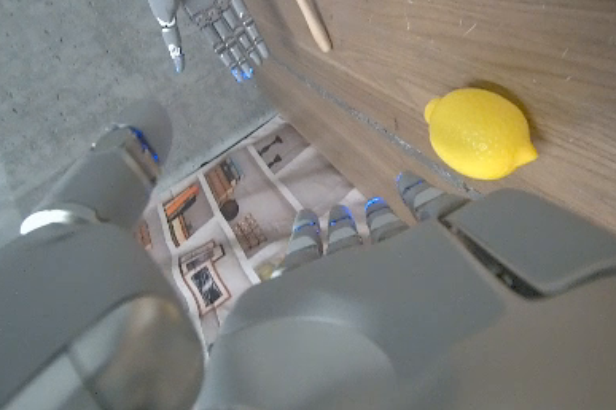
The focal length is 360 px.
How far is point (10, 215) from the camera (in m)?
0.973
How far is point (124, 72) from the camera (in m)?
0.960
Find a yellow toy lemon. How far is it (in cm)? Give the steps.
Position in the image: (479, 129)
Endpoints: (460, 90), (498, 177)
Span in pixels = sqrt((498 - 460)^2 + (177 - 90)^2) = 95 px
True span ≈ 6.5 cm
Distance = focal length * true span / span in pixels = 360 * 6.5 / 95 = 24.6 cm
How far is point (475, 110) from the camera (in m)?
0.250
